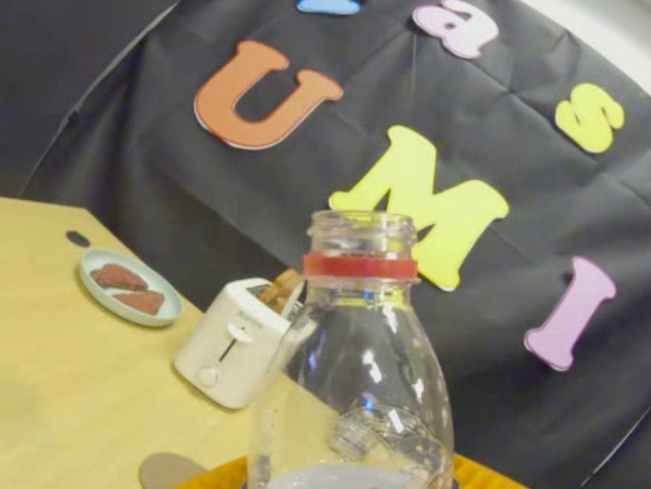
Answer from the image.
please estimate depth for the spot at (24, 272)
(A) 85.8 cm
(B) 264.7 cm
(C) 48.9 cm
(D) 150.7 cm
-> C
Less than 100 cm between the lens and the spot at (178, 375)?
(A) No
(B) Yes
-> B
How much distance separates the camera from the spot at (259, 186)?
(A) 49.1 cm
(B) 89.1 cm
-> B
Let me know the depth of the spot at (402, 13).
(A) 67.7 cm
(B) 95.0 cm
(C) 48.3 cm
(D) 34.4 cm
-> B
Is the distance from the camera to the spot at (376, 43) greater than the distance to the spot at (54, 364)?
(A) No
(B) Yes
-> B
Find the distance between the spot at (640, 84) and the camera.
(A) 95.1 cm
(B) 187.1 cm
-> A
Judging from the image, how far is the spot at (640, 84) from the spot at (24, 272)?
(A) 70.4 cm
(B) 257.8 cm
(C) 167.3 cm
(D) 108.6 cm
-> C
